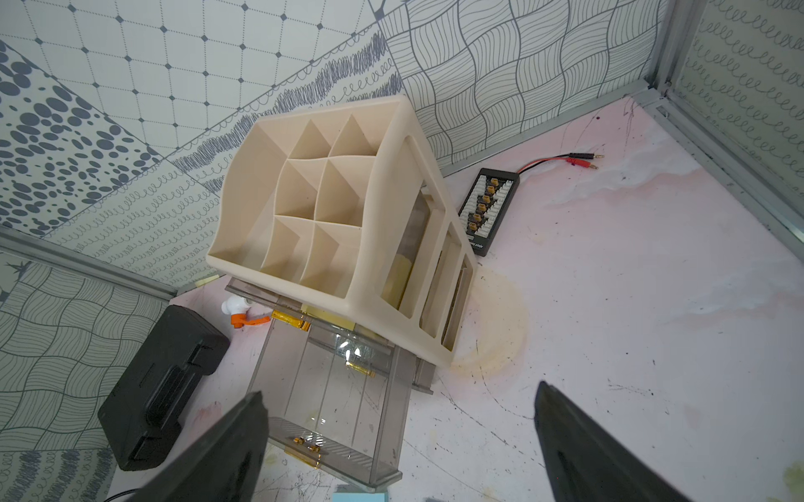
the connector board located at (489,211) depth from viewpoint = 18 inches
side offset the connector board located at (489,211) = Right 6 inches
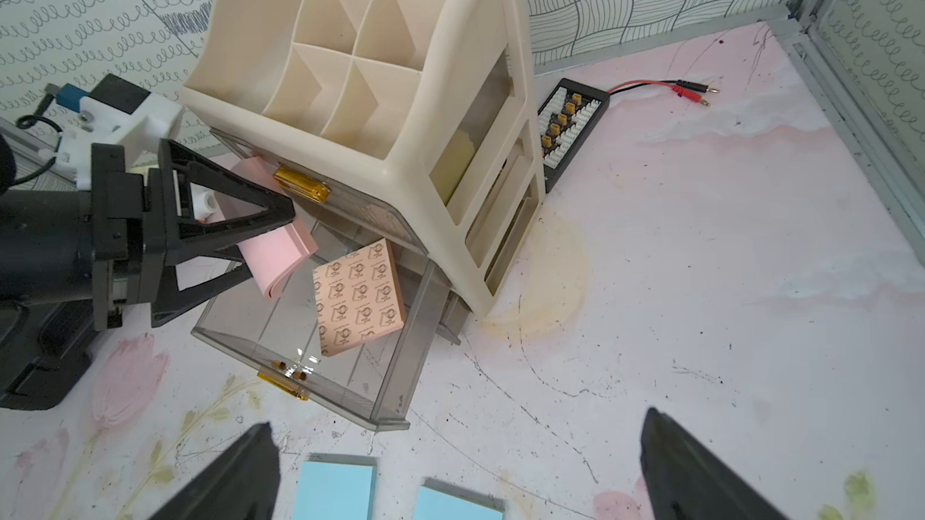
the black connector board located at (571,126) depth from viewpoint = 18 inches
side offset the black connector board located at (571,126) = Right 5 inches
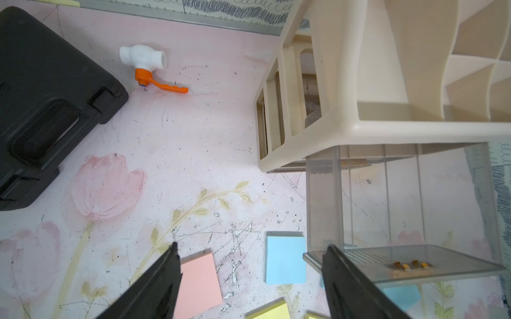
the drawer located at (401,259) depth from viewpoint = 7 inches
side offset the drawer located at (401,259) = Right 6 inches
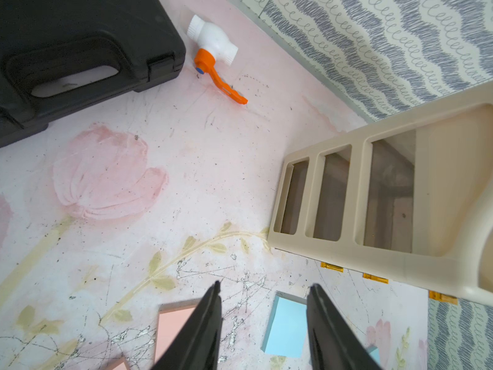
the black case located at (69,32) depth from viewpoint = 8 inches
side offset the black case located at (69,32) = Left 7 inches
